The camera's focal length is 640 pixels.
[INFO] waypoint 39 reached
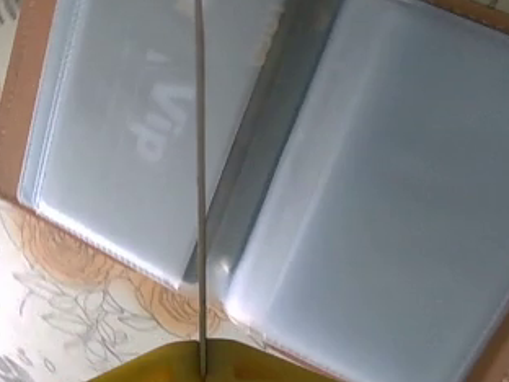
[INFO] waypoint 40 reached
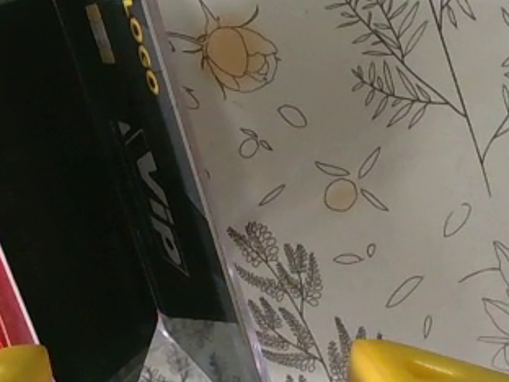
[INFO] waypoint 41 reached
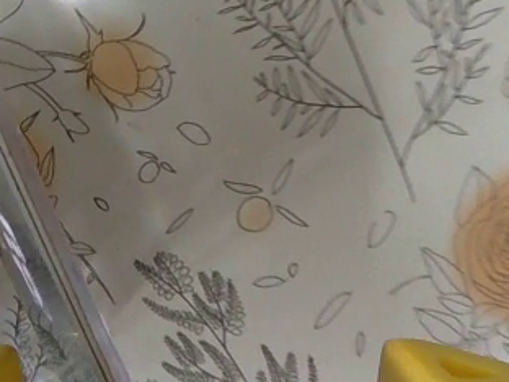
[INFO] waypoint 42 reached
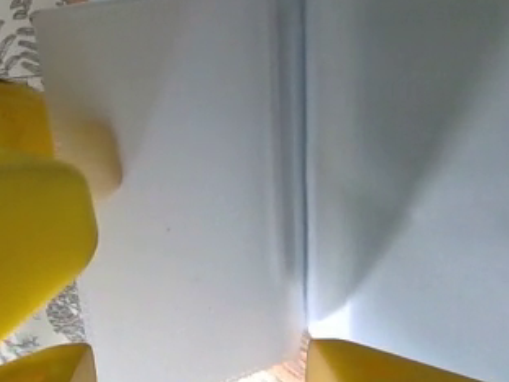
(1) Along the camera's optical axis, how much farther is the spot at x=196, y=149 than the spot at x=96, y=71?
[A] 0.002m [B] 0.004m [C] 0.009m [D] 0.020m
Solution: [D]
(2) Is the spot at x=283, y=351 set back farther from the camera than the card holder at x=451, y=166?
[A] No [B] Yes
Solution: [B]
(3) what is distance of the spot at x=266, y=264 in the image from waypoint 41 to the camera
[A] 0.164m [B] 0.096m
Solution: [A]
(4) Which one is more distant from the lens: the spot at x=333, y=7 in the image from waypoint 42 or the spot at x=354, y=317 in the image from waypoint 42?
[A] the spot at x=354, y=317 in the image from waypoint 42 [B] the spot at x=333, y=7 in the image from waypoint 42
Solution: [A]
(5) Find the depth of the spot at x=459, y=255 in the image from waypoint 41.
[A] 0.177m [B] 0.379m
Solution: [A]
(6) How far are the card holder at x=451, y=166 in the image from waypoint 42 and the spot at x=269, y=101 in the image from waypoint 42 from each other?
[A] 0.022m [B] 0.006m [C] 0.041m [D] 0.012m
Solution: [C]
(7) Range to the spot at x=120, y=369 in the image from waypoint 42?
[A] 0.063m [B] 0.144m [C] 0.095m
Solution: [B]
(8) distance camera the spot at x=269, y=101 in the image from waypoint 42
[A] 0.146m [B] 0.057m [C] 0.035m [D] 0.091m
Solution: [A]
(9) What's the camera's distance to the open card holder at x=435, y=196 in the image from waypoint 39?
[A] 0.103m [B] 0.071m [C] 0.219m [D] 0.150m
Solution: [D]
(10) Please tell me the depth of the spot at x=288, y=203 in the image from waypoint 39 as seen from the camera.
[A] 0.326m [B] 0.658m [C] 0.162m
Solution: [C]
